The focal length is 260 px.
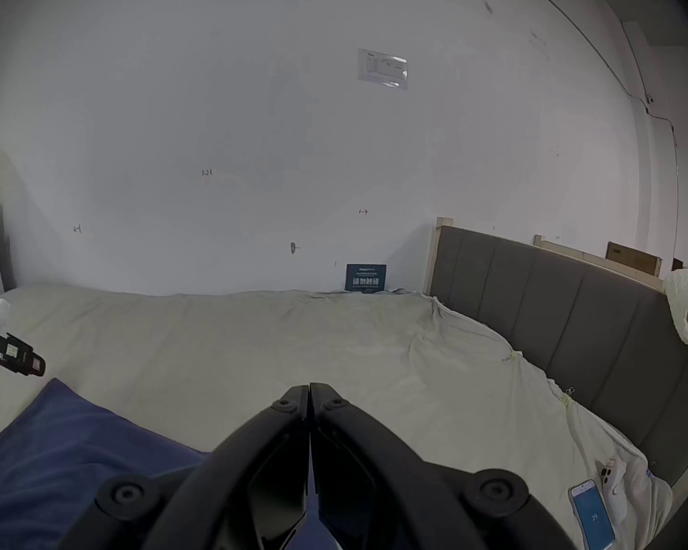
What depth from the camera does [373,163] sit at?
0.975 m

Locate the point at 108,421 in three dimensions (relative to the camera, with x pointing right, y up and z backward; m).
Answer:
(-0.380, -0.248, -0.260)

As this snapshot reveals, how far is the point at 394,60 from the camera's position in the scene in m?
0.864

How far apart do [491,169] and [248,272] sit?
48.98 inches

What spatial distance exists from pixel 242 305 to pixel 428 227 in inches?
32.86

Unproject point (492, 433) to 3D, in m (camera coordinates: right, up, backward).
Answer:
(0.272, -0.277, -0.361)

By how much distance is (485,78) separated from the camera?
0.975 m

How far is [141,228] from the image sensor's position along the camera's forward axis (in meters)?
0.794

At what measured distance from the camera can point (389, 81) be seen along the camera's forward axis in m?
0.890

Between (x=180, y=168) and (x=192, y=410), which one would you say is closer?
(x=192, y=410)

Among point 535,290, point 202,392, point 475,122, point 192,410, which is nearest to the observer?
point 192,410

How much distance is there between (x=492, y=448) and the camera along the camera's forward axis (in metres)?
0.329

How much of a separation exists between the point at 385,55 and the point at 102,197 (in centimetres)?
133.2

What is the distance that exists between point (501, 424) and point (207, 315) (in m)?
0.810

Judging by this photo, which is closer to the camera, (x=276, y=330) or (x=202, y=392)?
(x=202, y=392)

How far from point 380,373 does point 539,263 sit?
49.1 cm

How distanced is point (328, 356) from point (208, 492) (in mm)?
564

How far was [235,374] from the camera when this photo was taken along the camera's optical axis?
0.481 metres

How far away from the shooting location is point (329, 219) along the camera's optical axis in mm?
994

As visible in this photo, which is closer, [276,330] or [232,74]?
[276,330]

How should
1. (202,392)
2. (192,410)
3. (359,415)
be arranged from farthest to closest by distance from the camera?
(202,392)
(192,410)
(359,415)

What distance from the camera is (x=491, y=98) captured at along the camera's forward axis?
101.5 centimetres

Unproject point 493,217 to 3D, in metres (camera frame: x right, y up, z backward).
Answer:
(0.784, 0.293, -1.198)
